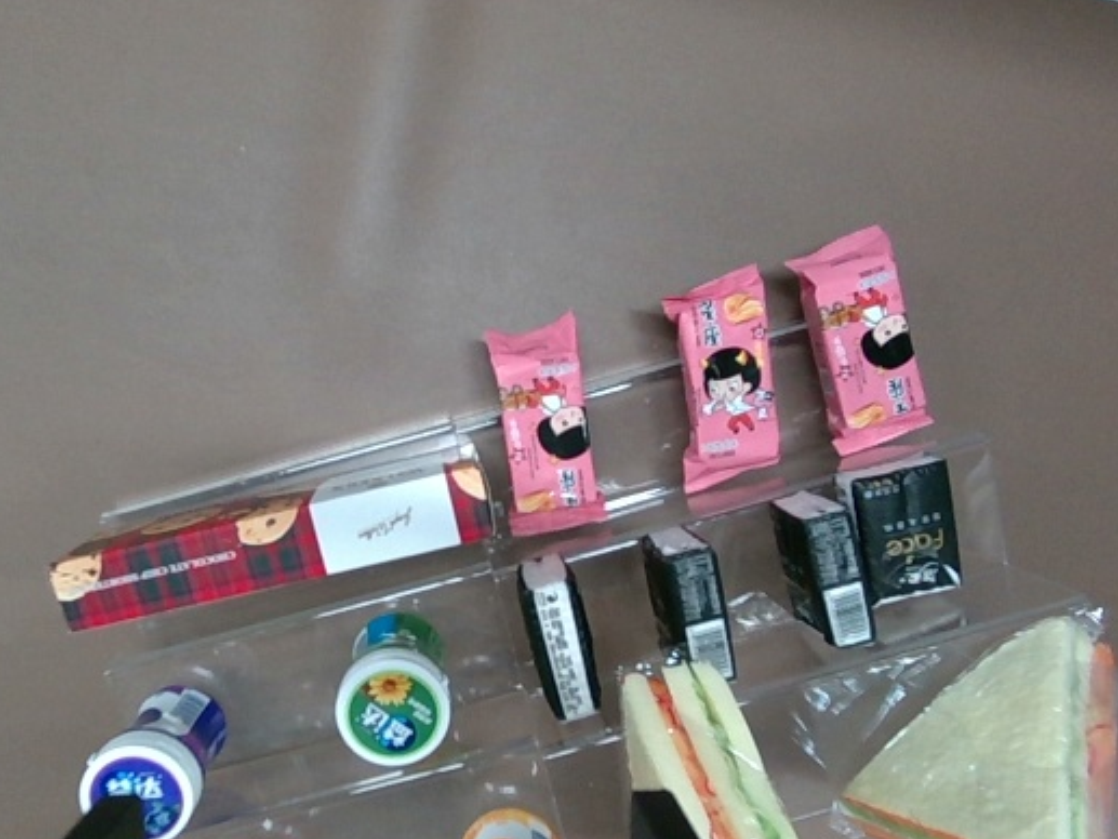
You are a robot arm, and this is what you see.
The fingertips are 403mm off the work surface.
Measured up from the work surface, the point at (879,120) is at 0mm.
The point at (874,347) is 65mm above the work surface.
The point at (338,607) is 27mm above the work surface.
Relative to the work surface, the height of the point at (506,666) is 29mm.
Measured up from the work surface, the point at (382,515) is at 109mm.
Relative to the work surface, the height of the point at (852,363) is 65mm.
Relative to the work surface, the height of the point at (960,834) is 218mm.
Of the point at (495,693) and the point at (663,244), the point at (663,244) is lower.
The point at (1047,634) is 166mm above the work surface.
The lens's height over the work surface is 548mm.
